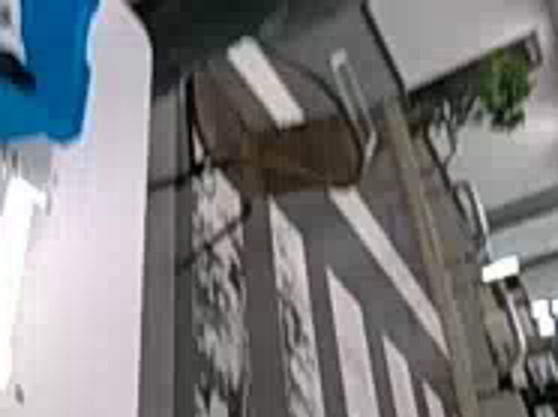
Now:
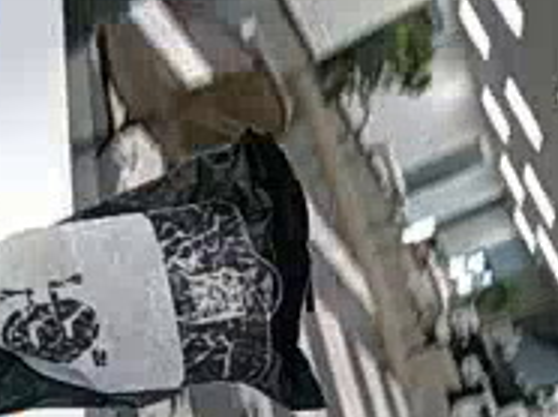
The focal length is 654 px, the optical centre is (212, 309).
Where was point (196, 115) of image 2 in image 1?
[273, 164]
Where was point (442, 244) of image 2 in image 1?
[525, 285]
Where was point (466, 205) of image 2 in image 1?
[554, 245]
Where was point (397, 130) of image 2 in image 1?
[485, 166]
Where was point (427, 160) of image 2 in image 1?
[514, 197]
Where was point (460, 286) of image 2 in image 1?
[542, 329]
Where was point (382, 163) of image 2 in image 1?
[466, 199]
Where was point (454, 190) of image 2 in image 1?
[542, 229]
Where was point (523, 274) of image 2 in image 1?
out of view
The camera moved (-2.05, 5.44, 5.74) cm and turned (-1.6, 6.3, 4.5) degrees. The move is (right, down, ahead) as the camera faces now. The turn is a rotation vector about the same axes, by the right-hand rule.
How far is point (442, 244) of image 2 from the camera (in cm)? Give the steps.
Same point in image 1: (525, 285)
Lens distortion: small
Without the rotation = (525, 285) rotated by (1.6, -6.3, -4.5) degrees = (438, 247)
Parallax in x = 438 - 442 = -4 px, too small to triangulate
Estimated depth: about 737.4 cm
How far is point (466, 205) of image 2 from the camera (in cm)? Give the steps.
Same point in image 1: (554, 245)
Lens distortion: small
Without the rotation = (554, 245) rotated by (1.6, -6.3, -4.5) degrees = (462, 207)
Parallax in x = 462 - 466 = -4 px, too small to triangulate
Estimated depth: about 731.9 cm
